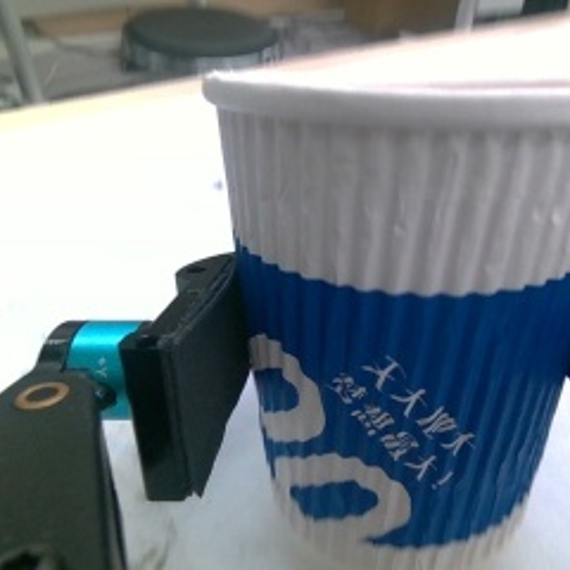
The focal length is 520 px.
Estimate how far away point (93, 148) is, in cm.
24.6
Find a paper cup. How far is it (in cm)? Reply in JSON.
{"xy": [419, 193], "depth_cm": 6.0}
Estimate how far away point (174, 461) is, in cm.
7.2
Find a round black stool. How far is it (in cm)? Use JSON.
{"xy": [179, 41], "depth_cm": 97.1}
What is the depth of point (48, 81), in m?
1.66
